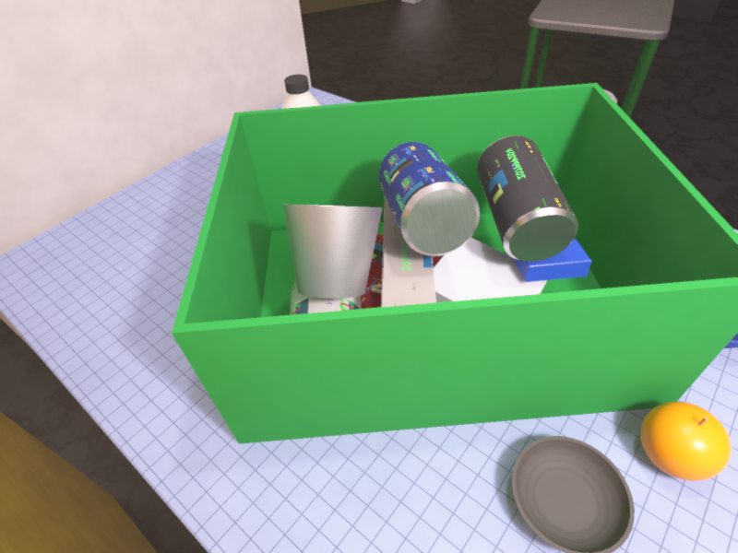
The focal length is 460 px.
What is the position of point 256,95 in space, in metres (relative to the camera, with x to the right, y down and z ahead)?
(-0.206, -0.334, 0.850)

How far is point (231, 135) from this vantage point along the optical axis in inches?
18.61

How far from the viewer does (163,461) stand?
1.363 ft

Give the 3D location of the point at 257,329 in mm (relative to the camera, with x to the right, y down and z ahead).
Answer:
(-73, 35, 303)

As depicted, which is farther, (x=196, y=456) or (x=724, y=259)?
(x=196, y=456)

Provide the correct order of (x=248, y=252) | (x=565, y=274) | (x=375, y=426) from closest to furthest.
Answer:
1. (x=375, y=426)
2. (x=565, y=274)
3. (x=248, y=252)

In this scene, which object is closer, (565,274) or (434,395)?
(434,395)

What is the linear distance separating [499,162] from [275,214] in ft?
0.962

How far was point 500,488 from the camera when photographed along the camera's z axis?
385mm

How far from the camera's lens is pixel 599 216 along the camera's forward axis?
1.687ft

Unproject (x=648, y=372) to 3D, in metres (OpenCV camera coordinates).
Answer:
(0.228, 0.079, 0.377)

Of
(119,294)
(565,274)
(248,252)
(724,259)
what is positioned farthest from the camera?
(119,294)

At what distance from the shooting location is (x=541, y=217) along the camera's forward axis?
1.292ft

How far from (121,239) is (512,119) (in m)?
0.530

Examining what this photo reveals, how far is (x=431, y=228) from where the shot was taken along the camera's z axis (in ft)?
1.230

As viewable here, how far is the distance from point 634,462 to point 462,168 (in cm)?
35.8

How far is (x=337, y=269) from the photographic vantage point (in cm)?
37.9

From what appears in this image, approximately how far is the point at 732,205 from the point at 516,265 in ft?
5.099

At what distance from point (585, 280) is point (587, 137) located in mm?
163

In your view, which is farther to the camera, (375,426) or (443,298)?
(443,298)

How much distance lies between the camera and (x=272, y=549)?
36.2cm

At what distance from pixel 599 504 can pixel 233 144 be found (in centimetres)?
46.0

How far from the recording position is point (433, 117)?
518 mm
